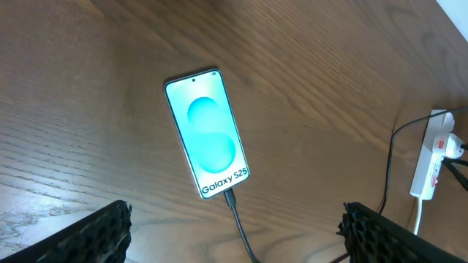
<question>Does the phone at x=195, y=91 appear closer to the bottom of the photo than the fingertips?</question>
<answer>No.</answer>
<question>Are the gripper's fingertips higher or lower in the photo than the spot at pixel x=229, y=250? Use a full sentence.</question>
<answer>In the photo, the gripper's fingertips appear higher than the spot at pixel x=229, y=250.</answer>
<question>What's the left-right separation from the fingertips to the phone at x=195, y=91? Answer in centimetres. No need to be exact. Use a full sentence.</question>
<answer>To line the gripper up with the phone at x=195, y=91, it needs to move 5 centimetres left.</answer>
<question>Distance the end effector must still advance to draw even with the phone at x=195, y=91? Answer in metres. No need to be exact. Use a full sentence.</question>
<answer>The approach depth from the fingertips to the phone at x=195, y=91 is about 0.19 metres.</answer>
